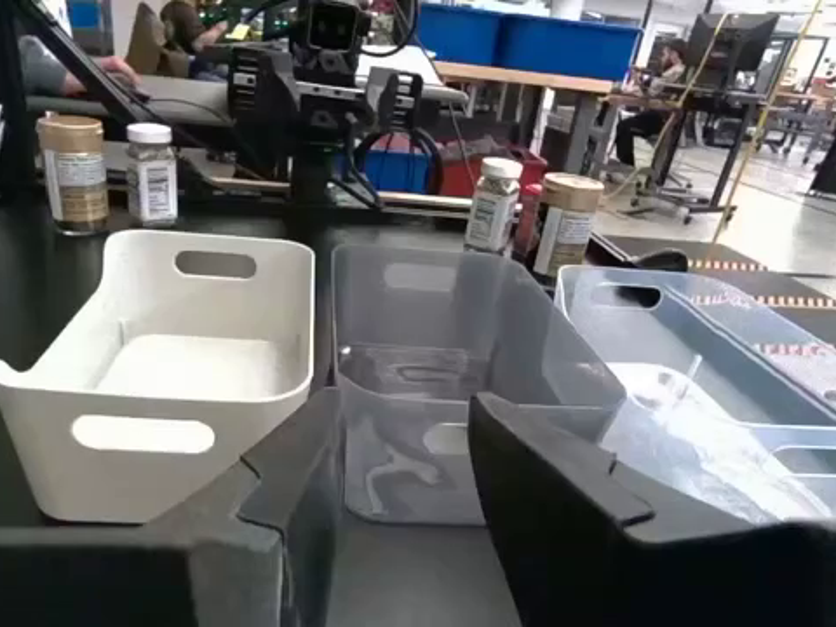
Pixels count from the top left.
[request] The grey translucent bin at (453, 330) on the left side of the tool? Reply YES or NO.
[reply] NO
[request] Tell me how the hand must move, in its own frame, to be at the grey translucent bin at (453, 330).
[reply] right: 6.1 cm, down: 10.8 cm, forward: 32.1 cm
